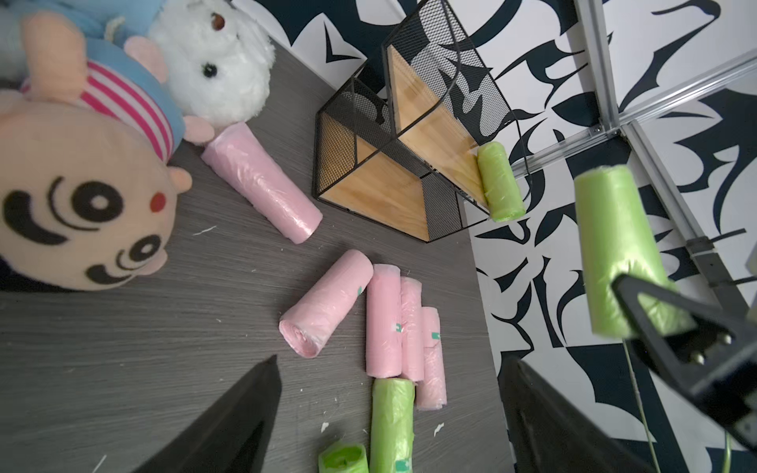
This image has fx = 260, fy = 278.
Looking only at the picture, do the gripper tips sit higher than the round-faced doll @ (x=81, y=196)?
No.
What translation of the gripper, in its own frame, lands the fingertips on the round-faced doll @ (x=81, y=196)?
0.163 meters left / 0.038 meters up / 0.071 meters forward.
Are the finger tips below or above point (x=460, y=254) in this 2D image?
Below.
